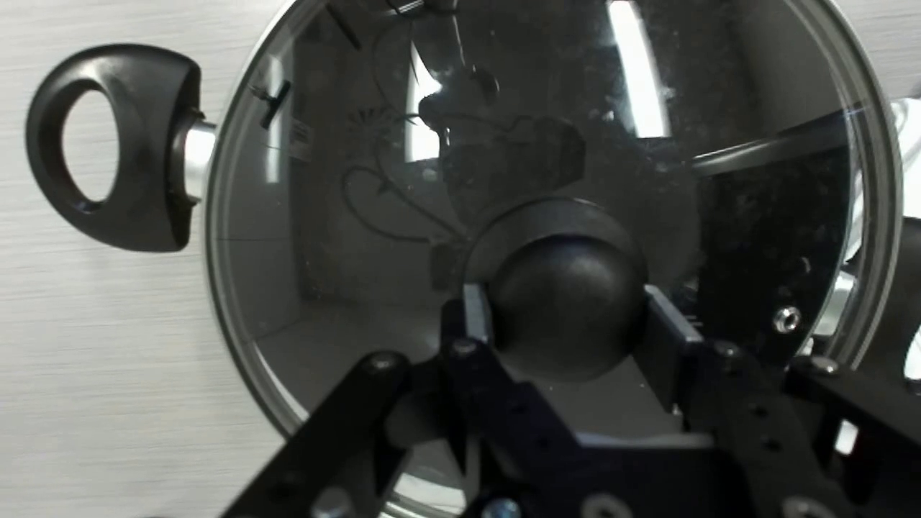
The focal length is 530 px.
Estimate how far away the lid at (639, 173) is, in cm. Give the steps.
True span ≈ 24.7 cm
Edges: (206, 227), (891, 142)
Span in pixels = √((891 - 206)² + (227 - 142)²) = 690 px
Distance = focal length × true span / span in pixels = 530 × 24.7 / 690 = 19.0 cm
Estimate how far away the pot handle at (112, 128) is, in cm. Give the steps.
True span ≈ 7.9 cm
Edges: (102, 242), (121, 45)
Span in pixels = √((121 - 102)² + (242 - 45)²) = 198 px
Distance = focal length × true span / span in pixels = 530 × 7.9 / 198 = 21.1 cm
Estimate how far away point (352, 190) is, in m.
0.191
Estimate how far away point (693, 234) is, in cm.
19.1
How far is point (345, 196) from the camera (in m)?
0.192
